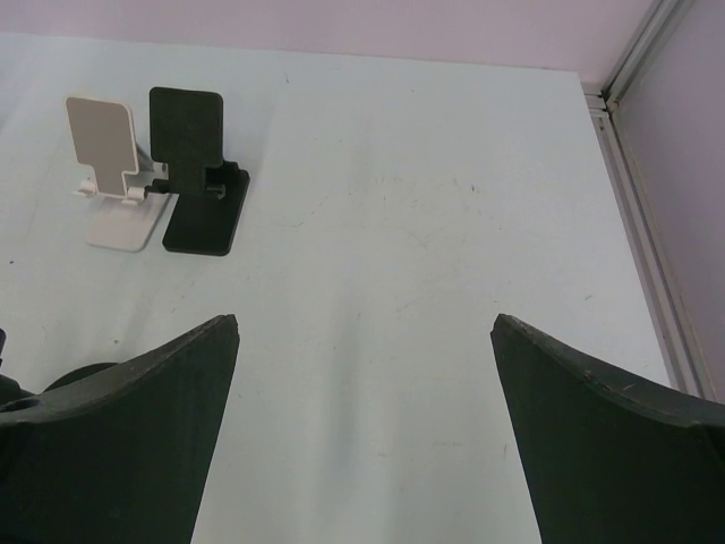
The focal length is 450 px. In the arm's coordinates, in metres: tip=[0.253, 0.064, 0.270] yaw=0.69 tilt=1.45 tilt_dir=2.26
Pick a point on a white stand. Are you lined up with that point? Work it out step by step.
White stand: pixel (102, 124)
Where the gripper would land if it went straight down: (360, 458)
Error right in the image ≈ -0.240 m
Error up in the image ≈ 0.265 m
Image right, in the arm's axes = (cos(yaw), sin(yaw)) = (cos(0.69), sin(0.69)) = (0.771, 0.637)
Image up, in the arm's axes = (-sin(yaw), cos(yaw)) = (-0.637, 0.771)
Move = error right × image right + error up × image up = -0.240 × (0.771, 0.637) + 0.265 × (-0.637, 0.771) = (-0.354, 0.051) m
New position = tip + move = (0.253, 0.064) + (-0.354, 0.051) = (-0.101, 0.115) m
Distance to move = √((-0.354)² + 0.051²) = 0.358 m
Lined up (within 0.02 m)? 0.358 ≥ 0.02, so no
